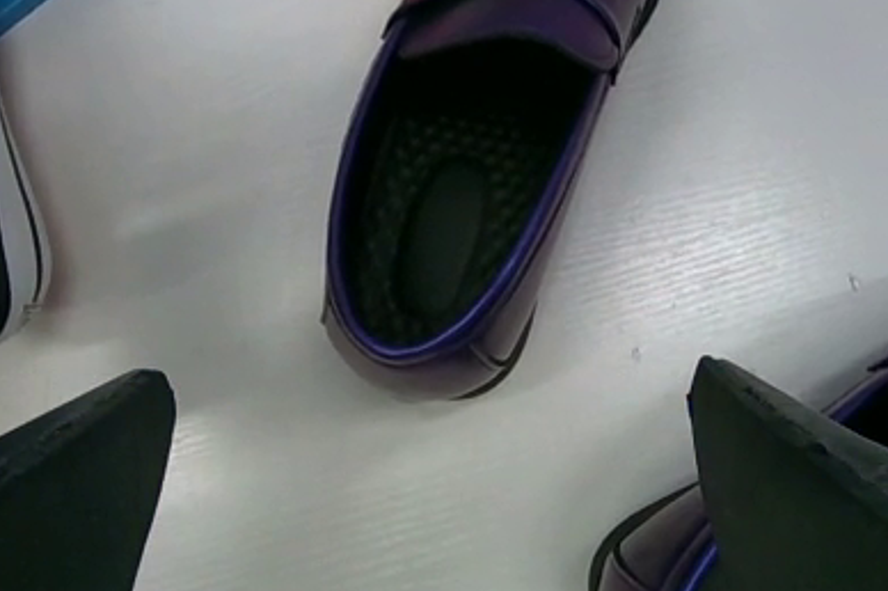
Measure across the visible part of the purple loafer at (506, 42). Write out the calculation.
Actual size ≈ 8.2 cm
Edges: (404, 2), (613, 84)
Apparent size = √((613 - 404)² + (84 - 2)²) = 225 px
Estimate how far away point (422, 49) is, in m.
0.31
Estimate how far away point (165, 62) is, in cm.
41.5
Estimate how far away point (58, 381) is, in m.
0.40
